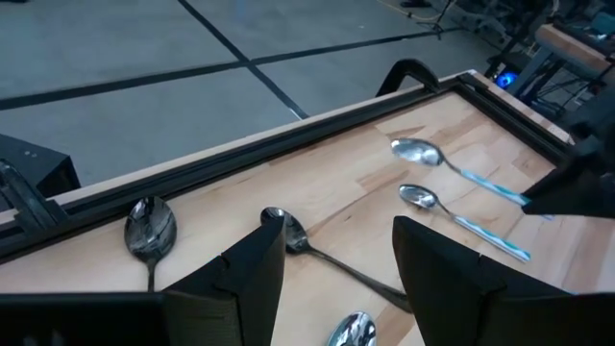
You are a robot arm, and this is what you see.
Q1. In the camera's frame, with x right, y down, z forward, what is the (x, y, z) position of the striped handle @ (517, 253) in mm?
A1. (254, 95, 378)

